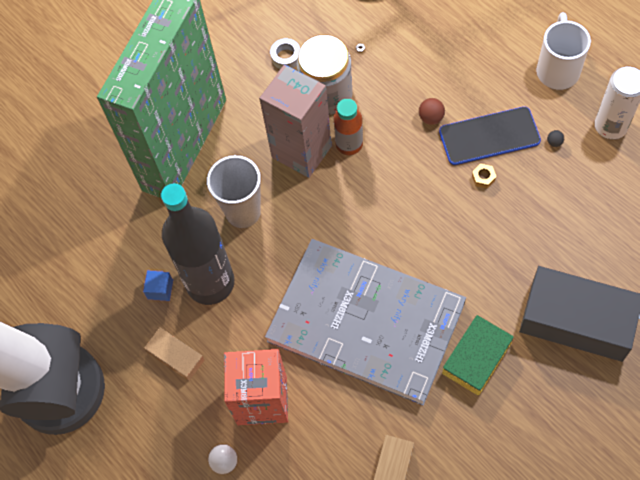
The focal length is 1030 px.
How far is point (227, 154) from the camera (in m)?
1.66
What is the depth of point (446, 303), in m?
1.51
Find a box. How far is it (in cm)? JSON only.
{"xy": [296, 120], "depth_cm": 147.7}
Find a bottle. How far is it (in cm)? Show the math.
Position in the image: (348, 127)
Edge pixels: (334, 128), (362, 125)
Size in pixels = sqrt((362 - 334)**2 + (128 - 125)**2) = 28 px
Actual size ~ 4.3 cm
Depth = focal length * actual size / size in pixels = 1030 * 4.3 / 28 = 158.2 cm
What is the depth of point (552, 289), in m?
1.47
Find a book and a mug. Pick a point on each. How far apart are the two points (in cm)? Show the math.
Book: pixel (366, 321), depth ~ 150.4 cm
Mug: pixel (564, 45), depth ~ 167.4 cm
Offset in the image plane ~ 54.8 cm
Depth offset = 167.4 - 150.4 = 17.0 cm
Straight-line distance = sqrt(offset in the image plane**2 + depth offset**2) = sqrt(54.8**2 + 17.0**2) = 57.4 cm
